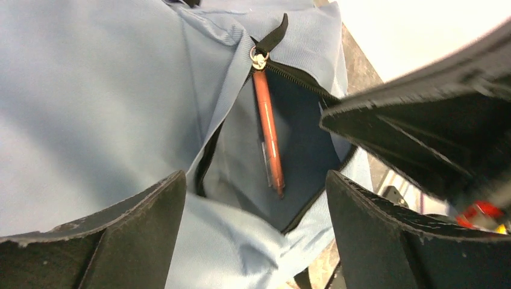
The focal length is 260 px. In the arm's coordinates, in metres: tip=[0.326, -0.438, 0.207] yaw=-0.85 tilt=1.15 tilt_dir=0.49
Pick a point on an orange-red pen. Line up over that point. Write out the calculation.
Orange-red pen: pixel (269, 129)
Spot straight below the gripper: (212, 185)
Error right in the picture ≈ 0.041 m
Error up in the picture ≈ 0.048 m
Picture right, in the arm's axes = (cos(yaw), sin(yaw)) = (cos(-0.85), sin(-0.85)) = (0.660, -0.751)
Picture up, in the arm's axes = (-sin(yaw), cos(yaw)) = (0.751, 0.660)
Move = error right × picture right + error up × picture up = 0.041 × (0.660, -0.751) + 0.048 × (0.751, 0.660) = (0.063, 0.001) m
New position = tip + move = (0.326, -0.438) + (0.063, 0.001) = (0.389, -0.437) m
Distance to move = √(0.063² + 0.001²) = 0.063 m
Lined up before moving (within 0.02 m)? 0.063 ≥ 0.02, so no
